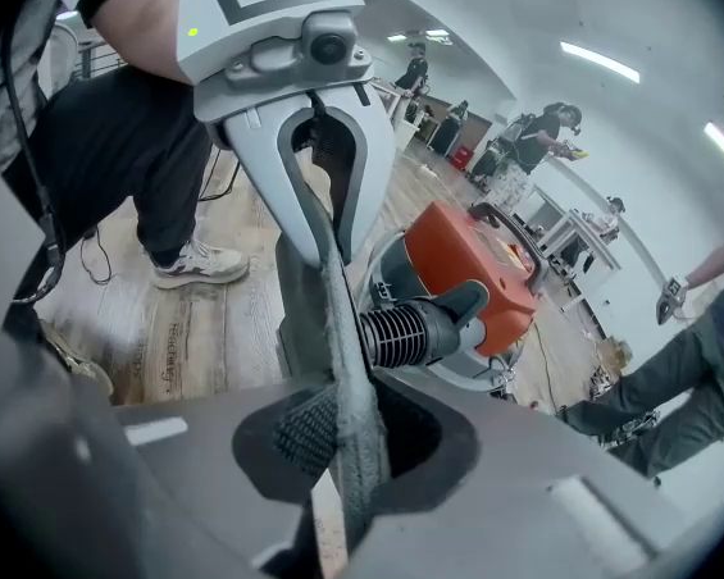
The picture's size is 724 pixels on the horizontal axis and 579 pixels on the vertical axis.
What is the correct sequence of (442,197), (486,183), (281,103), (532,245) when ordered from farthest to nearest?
(486,183), (442,197), (532,245), (281,103)

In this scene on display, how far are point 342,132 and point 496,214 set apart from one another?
0.246 meters

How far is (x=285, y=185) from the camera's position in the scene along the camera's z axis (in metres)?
0.093

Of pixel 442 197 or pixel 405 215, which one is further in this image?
pixel 442 197

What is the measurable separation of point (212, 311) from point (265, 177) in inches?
19.91

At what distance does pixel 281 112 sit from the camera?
0.079 m

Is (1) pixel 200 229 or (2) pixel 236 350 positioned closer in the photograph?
(2) pixel 236 350

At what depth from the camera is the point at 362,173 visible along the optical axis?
0.347ft

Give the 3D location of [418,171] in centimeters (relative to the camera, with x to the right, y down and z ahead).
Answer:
(65.5, -137.0, 197.2)

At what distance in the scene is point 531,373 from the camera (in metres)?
0.746

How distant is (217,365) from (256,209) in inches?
23.70

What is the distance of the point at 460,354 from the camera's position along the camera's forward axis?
0.667ft

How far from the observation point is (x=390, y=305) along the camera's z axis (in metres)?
0.247

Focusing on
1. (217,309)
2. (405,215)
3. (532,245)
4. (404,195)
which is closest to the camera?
(532,245)

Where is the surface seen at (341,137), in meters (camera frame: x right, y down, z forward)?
(-0.014, -0.099, 0.106)

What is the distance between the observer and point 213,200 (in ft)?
2.084

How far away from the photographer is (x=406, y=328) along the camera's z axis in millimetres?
154

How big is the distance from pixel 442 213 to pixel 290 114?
0.610ft

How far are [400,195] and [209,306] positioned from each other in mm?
1314

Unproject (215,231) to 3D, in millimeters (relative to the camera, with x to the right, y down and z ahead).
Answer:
(-512, -196, 569)

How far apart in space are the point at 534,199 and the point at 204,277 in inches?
182.59

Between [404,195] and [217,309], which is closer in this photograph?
[217,309]

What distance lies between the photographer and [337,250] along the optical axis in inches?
4.78
